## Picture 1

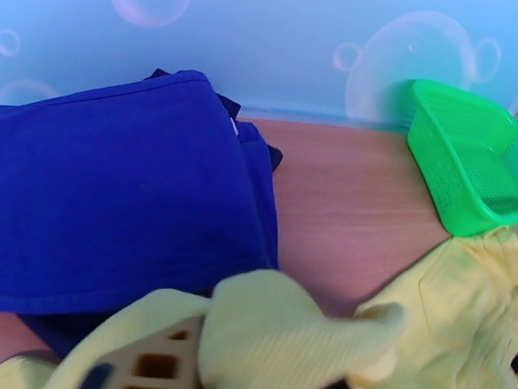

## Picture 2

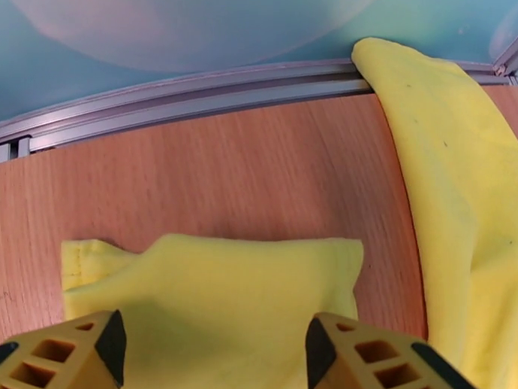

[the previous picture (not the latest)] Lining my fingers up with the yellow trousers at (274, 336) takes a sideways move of 0.010 meters right.
